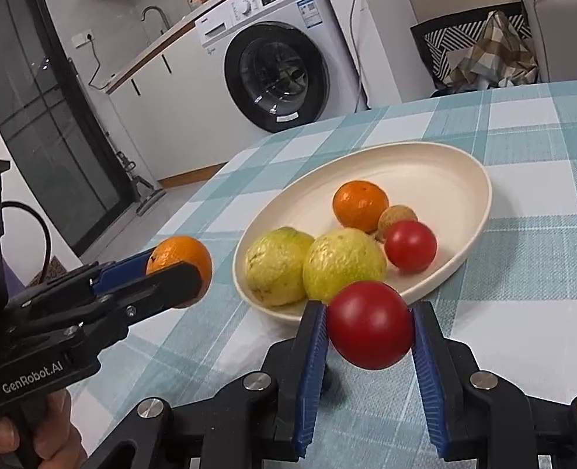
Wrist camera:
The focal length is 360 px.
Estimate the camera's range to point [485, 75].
approximately 1186 mm
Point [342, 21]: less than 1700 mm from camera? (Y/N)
Y
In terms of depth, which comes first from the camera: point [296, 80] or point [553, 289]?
point [553, 289]
